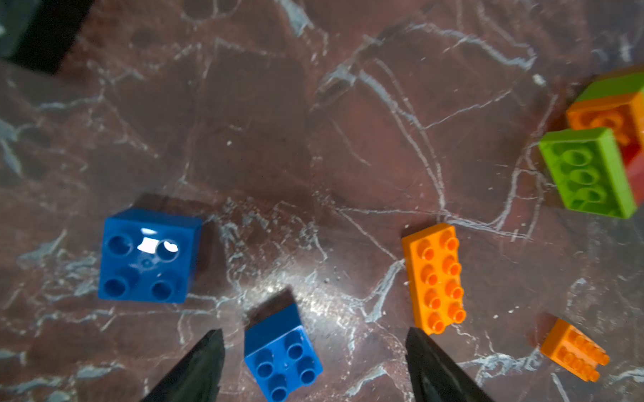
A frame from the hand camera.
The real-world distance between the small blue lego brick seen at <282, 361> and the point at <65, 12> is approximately 161mm.
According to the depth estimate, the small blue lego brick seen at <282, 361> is 120mm from the camera.
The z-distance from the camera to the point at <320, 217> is 133mm.
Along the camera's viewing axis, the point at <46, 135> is 93mm out.
